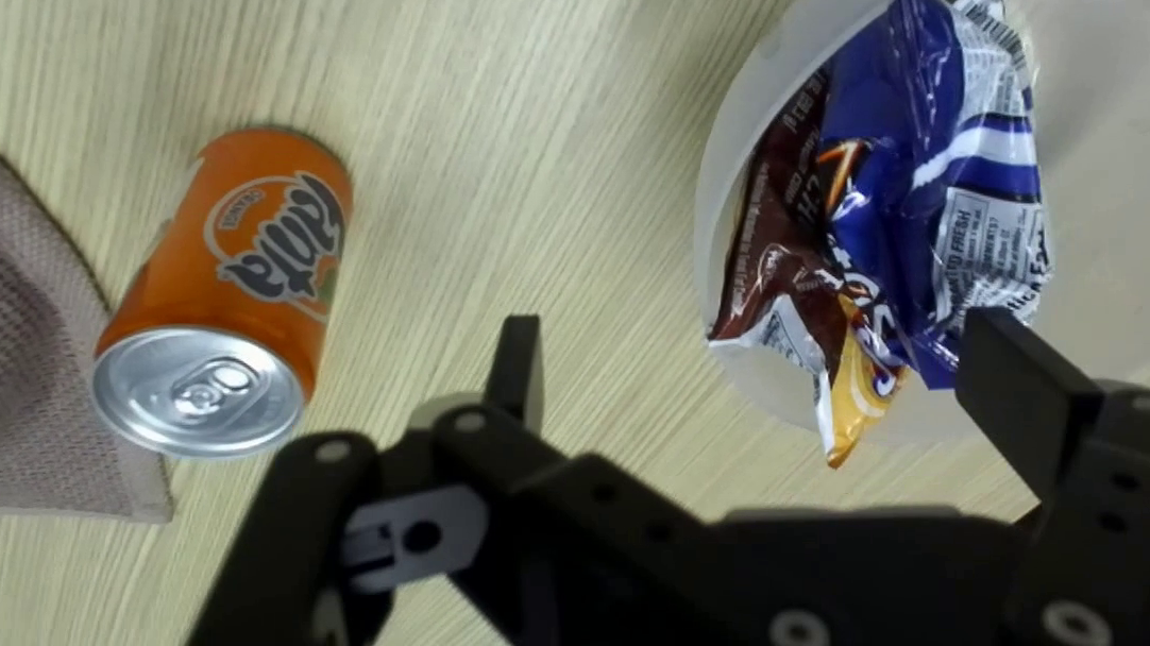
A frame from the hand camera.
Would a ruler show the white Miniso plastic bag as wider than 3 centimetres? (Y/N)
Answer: I can't find the white Miniso plastic bag in this picture.
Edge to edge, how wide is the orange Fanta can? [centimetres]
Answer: About 5.5 centimetres, judging by the image.
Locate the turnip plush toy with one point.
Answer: No turnip plush toy in view, so I can't say.
